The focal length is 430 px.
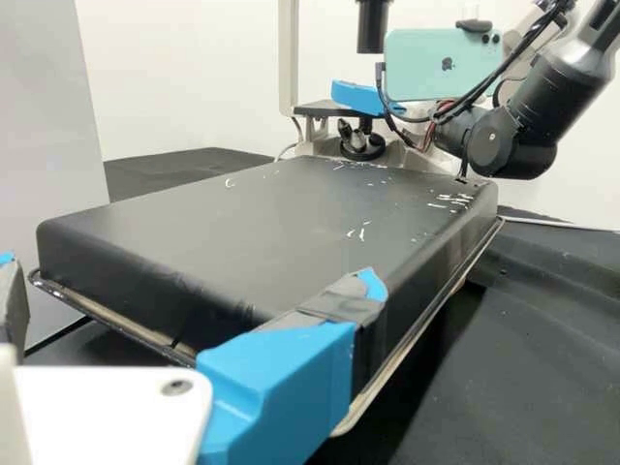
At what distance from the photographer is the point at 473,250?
39.6cm

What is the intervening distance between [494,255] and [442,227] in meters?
0.24

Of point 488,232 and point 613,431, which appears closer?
point 613,431

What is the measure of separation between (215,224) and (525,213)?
536 millimetres

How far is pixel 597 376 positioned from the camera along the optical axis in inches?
13.13

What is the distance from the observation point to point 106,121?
97.9 centimetres

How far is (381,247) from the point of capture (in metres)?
0.29

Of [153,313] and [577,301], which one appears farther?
[577,301]

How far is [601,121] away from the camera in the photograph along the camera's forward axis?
0.65m

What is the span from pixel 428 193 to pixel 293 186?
0.13m

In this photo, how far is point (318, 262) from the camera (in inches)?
10.42

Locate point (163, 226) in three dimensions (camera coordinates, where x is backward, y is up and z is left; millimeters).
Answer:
(-315, 6, 105)

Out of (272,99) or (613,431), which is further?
(272,99)

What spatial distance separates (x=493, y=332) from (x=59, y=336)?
0.38 m

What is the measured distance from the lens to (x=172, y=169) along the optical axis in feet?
3.06

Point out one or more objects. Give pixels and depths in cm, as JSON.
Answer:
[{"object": "tray", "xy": [262, 241], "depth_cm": 29.3}]

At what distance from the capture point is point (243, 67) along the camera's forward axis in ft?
3.34

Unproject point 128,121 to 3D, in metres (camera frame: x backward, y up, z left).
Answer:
(-1.013, 0.262, 0.416)
